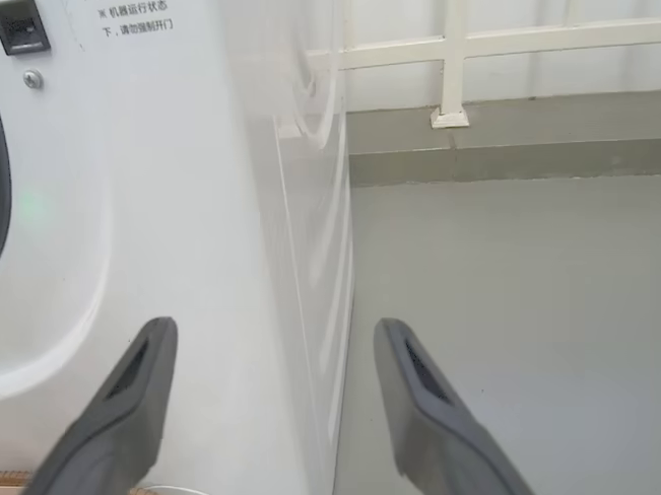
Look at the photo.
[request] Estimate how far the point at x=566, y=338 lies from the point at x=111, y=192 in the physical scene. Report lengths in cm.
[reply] 62.2 centimeters
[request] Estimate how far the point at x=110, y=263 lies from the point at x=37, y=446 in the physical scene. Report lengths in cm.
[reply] 22.4 centimeters
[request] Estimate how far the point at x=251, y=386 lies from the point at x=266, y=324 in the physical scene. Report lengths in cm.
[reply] 5.4 centimeters
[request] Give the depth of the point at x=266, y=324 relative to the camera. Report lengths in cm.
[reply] 26.4 centimeters
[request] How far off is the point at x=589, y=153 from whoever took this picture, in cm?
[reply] 102.2 centimeters
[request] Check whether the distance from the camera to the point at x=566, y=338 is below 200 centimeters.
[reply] Yes
